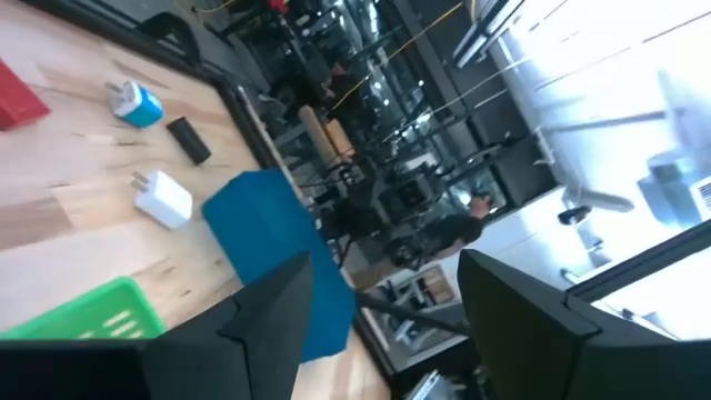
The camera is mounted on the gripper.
the on-screen vertical direction for getting the red block located at 23,109 to the green tray located at 109,312 is down
Side of the gripper the red block located at 23,109 is on (as seen in the image): left
As seen in the photo, from the green tray located at 109,312 the gripper is off to the right.
